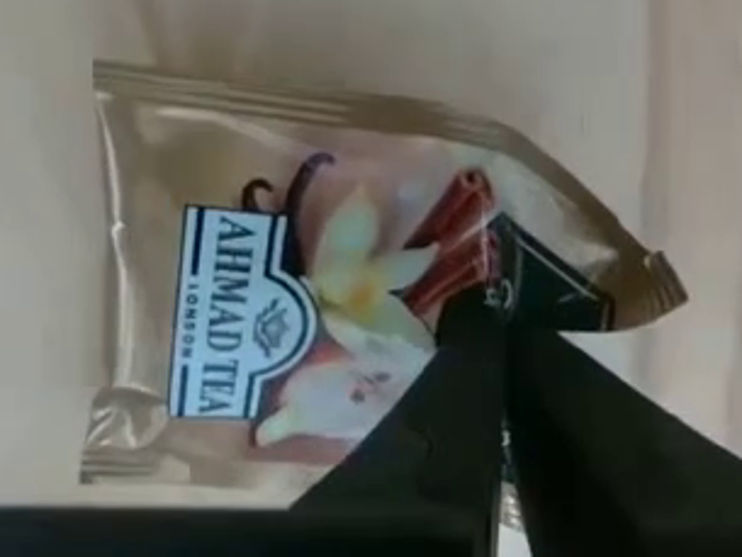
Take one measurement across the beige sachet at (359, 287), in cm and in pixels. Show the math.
Actual size ≈ 8.1 cm
Opposite edges: (108, 272), (676, 306)
Apparent size = √((676 - 108)² + (306 - 272)²) = 569 px
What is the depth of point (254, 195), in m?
0.09
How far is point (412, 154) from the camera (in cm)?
9.5
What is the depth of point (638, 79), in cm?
10.3
